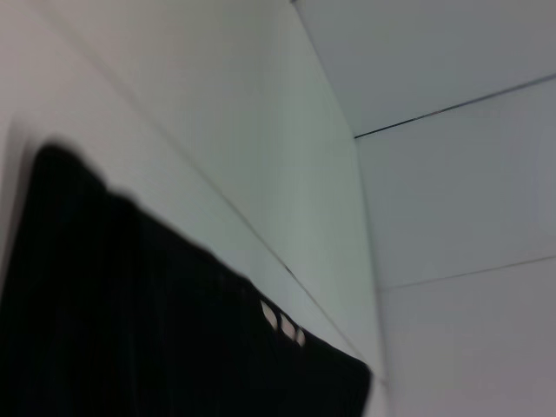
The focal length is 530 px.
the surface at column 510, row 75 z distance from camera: 100.9 cm
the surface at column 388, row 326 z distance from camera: 93.3 cm
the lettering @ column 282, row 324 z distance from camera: 48.6 cm
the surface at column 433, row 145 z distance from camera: 106.6 cm
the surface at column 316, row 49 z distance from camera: 96.8 cm
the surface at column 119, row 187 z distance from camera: 31.4 cm
